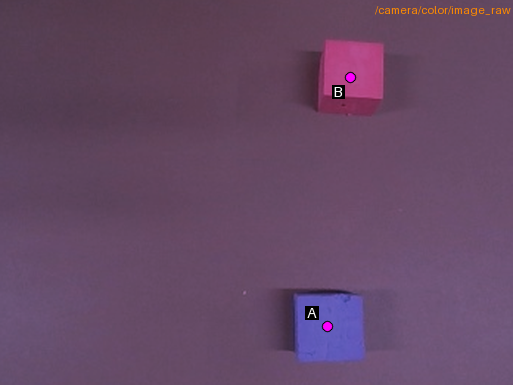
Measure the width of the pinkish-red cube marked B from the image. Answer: ~7 cm.
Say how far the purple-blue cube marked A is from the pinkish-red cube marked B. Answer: ~24 cm.
